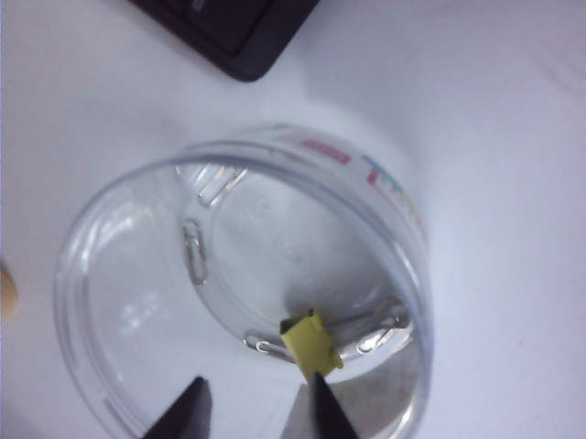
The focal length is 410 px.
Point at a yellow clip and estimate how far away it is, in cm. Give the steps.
Position in the image: (306, 338)
Endpoints: (295, 318), (325, 375)
Span in the image = sqrt((325 - 295)^2 + (375 - 318)^2) = 64 px
Real span ≈ 2.4 cm
Depth = focal length * real span / span in the image = 410 * 2.4 / 64 = 15.4 cm
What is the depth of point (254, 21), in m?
0.122
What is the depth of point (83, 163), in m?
0.176
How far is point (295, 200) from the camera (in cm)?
15.6
